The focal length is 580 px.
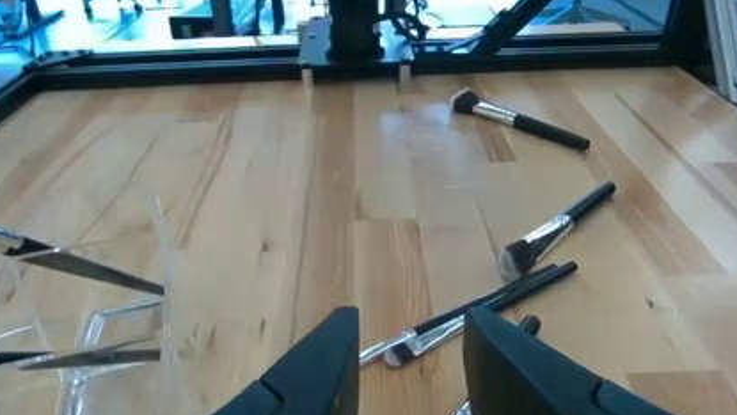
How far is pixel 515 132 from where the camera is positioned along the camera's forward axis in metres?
0.513

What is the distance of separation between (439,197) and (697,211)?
176 mm

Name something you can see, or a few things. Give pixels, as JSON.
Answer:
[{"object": "clear holder", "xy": [82, 337]}]

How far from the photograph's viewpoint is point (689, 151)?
47.3cm

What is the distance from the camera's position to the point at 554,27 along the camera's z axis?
0.707 meters

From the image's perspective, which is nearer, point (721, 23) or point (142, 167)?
point (142, 167)

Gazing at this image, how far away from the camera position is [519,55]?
0.639 meters

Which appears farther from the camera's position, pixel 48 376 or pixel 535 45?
pixel 535 45

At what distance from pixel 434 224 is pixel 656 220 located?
0.491 feet

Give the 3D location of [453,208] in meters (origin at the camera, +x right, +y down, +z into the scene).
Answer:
(0.060, 0.001, 0.410)

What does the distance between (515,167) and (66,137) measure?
408 millimetres

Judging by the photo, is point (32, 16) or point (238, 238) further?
point (32, 16)

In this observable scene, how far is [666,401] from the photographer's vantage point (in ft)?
0.861

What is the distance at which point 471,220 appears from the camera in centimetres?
39.5

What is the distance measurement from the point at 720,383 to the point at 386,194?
241mm

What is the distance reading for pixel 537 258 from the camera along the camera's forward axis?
1.161ft

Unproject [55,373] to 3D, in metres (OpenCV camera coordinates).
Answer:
(-0.160, 0.085, 0.287)

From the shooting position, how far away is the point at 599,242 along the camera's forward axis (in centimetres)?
37.1
